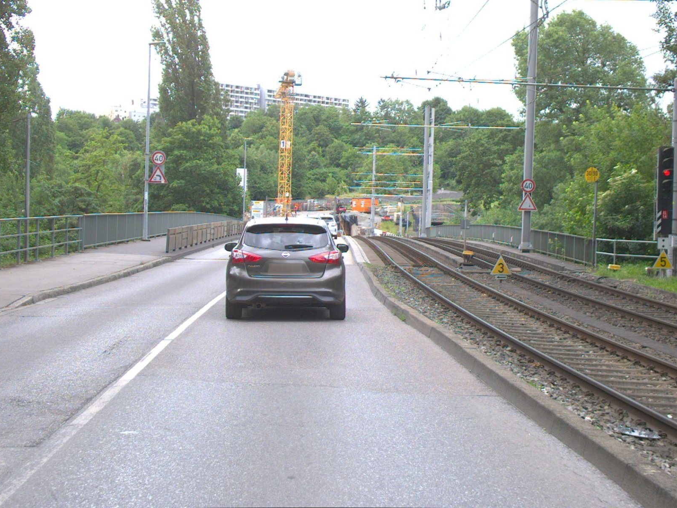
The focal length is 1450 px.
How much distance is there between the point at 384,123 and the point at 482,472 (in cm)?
5359

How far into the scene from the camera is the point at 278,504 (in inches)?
311

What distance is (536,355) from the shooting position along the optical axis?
18806mm

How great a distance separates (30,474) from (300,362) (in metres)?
6.51

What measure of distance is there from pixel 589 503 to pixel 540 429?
2.75m

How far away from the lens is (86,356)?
15715 millimetres

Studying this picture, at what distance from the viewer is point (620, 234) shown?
159 feet

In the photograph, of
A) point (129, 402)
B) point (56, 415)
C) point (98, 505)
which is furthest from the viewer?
point (129, 402)

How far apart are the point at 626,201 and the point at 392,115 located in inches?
651

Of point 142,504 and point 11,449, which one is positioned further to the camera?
point 11,449

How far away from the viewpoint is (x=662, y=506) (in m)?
7.44

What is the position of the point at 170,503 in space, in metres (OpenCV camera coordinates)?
(-0.92, 1.36, 7.94)

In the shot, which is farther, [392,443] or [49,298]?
[49,298]

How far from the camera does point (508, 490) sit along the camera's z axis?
8.24m

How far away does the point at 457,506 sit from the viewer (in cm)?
784

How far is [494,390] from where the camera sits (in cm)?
1284

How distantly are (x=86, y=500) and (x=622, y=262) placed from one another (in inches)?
1474

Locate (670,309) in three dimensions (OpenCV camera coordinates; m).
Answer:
(6.75, 1.11, 29.58)

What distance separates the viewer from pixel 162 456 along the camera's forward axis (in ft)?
31.1

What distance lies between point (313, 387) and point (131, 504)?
5270mm

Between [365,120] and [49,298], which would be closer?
[49,298]

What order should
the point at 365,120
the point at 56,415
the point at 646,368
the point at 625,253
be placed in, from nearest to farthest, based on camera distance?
the point at 56,415 < the point at 646,368 < the point at 625,253 < the point at 365,120

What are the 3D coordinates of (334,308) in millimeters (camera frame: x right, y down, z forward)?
(-60, 779, 20835)
